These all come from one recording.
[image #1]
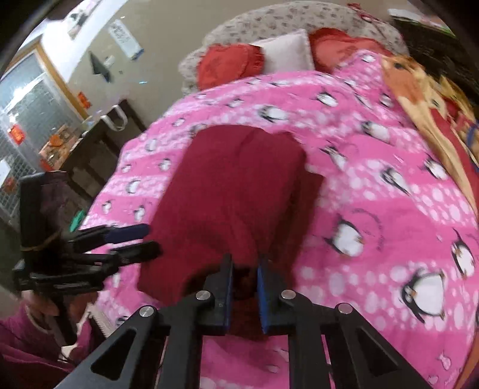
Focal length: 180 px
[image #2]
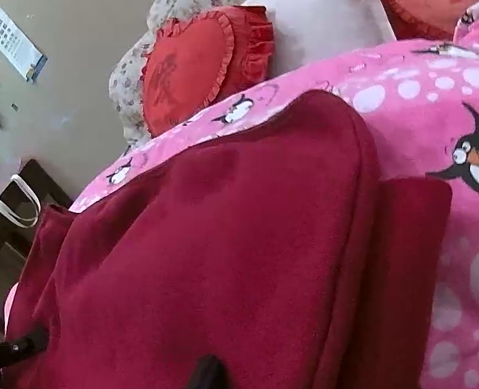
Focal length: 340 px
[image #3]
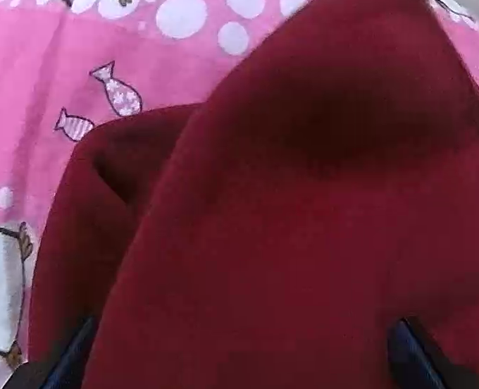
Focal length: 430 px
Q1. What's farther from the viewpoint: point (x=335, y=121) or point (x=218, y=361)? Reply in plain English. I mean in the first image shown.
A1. Of the two, point (x=335, y=121) and point (x=218, y=361), the farther is point (x=335, y=121).

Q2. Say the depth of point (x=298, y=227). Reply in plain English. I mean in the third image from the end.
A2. The distance between the camera and point (x=298, y=227) comes out to 18.7 centimeters.

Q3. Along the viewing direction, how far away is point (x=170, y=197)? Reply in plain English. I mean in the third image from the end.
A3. Point (x=170, y=197) is at a depth of 21.0 centimeters.

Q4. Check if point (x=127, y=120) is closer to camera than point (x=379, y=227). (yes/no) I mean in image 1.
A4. no

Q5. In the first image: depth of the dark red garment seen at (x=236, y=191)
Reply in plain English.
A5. From where the picture was taken, the dark red garment seen at (x=236, y=191) is about 16.6 centimeters away.

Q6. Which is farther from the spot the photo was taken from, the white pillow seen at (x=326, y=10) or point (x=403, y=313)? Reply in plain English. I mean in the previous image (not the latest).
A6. Of the two, the white pillow seen at (x=326, y=10) and point (x=403, y=313), the farther is the white pillow seen at (x=326, y=10).

